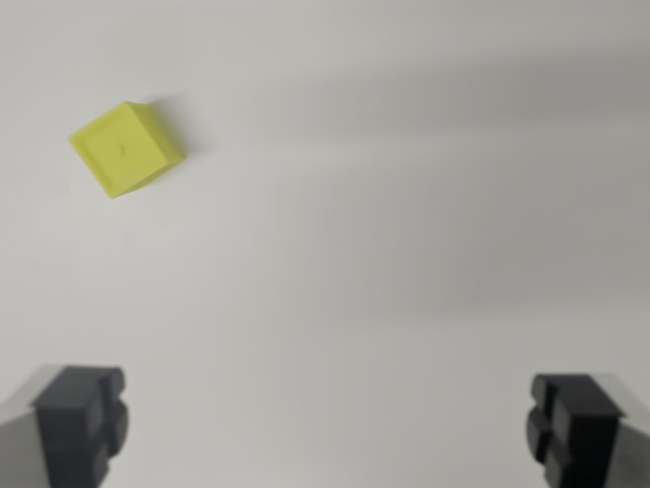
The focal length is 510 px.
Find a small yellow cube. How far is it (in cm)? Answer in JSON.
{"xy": [126, 148], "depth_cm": 39.5}
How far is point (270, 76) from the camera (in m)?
0.43
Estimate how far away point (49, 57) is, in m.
0.43
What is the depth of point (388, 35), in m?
0.43
